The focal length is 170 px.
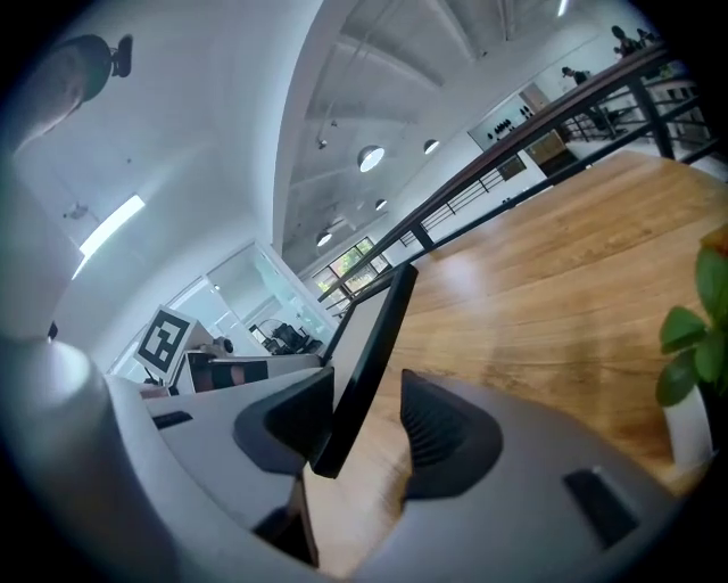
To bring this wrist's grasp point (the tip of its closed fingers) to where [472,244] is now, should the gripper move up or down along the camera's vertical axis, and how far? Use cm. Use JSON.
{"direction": "up", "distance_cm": 19.6}

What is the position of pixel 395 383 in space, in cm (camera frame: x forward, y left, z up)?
(28.1, -5.1, -17.3)

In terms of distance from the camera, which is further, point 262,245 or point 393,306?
point 262,245

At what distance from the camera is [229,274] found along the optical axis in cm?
231.7

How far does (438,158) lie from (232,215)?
5.740 metres

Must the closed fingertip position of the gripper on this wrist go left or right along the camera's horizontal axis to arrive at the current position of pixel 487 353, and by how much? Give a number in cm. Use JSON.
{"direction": "right", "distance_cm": 17.1}

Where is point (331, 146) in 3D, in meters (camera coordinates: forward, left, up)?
(2.923, 0.729, 2.890)

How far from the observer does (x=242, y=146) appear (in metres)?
1.378

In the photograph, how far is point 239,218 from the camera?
87.68 inches

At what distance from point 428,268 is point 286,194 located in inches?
72.59

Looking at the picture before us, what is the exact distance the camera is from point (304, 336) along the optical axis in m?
4.190

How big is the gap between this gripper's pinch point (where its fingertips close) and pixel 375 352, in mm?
16

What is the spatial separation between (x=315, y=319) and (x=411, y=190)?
5633 millimetres

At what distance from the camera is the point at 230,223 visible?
213.6 centimetres

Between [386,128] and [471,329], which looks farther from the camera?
[386,128]

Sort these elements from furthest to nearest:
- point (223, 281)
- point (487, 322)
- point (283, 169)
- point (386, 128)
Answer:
1. point (386, 128)
2. point (223, 281)
3. point (283, 169)
4. point (487, 322)

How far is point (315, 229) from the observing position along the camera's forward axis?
16.631 feet

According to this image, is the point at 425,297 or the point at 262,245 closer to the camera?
the point at 425,297

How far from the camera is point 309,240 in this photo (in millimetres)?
4982

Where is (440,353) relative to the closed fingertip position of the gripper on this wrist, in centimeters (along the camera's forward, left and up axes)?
(15.8, -13.1, -5.9)

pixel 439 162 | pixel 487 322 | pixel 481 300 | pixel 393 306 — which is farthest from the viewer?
pixel 439 162

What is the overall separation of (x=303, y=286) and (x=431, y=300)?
93.94 inches

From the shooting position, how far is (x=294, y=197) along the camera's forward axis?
358.0cm

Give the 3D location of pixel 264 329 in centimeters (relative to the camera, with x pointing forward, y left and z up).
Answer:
(370.1, 246.0, -103.5)

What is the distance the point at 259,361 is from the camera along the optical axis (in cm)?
13.1

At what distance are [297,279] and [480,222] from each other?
2.427 m

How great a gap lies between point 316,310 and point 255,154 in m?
2.160
